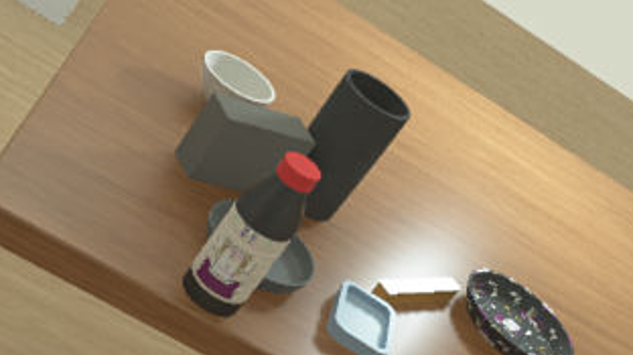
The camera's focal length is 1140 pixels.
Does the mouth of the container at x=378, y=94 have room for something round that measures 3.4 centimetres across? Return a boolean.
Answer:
True
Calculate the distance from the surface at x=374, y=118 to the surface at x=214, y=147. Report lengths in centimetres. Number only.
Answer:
14.5
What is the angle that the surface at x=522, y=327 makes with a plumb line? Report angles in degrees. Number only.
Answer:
89
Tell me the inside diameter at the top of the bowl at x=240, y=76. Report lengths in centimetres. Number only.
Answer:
7.4
